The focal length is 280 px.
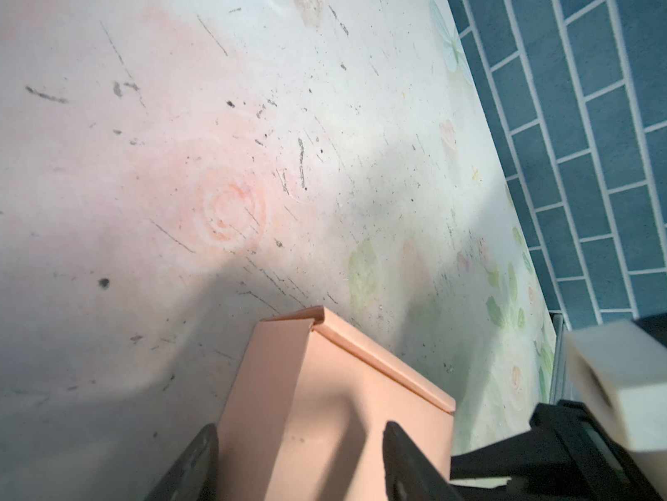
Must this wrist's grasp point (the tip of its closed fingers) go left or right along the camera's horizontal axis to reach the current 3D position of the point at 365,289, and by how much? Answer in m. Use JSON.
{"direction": "right", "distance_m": 0.032}

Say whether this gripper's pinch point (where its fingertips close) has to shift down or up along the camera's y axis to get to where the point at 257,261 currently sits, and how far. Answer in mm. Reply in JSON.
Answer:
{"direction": "up", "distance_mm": 53}

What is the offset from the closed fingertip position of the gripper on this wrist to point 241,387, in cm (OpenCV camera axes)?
(-2.4, -0.7, 1.5)

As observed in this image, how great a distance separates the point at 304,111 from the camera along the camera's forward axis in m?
0.175

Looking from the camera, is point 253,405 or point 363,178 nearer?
point 253,405

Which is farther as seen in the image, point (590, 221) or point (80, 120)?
point (590, 221)

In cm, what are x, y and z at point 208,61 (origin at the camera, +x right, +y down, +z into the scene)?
(-6.1, -8.3, 13.4)

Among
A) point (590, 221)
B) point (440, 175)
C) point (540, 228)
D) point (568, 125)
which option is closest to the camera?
point (440, 175)

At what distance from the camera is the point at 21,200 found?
7.6 cm

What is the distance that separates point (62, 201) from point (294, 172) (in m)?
0.104

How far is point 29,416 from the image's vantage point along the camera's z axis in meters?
0.066

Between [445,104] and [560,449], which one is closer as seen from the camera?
[560,449]

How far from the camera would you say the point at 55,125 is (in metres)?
0.086

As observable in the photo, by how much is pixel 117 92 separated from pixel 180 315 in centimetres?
8.3

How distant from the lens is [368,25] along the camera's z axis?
25.2 centimetres

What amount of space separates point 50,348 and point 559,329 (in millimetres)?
691

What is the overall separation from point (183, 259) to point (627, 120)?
1.853 feet

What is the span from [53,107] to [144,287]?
6.3 cm

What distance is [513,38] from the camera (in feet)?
1.498

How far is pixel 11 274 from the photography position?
0.070m

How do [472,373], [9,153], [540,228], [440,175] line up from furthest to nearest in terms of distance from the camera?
1. [540,228]
2. [440,175]
3. [472,373]
4. [9,153]

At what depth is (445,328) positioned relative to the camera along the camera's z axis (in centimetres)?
24.8

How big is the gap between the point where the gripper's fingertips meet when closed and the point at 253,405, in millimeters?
18

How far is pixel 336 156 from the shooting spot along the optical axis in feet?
0.617

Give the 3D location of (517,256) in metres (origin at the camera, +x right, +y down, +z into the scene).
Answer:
(0.259, 0.012, 0.441)

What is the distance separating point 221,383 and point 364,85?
218mm

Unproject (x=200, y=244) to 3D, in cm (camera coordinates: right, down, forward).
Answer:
(-5.6, -0.2, 11.2)
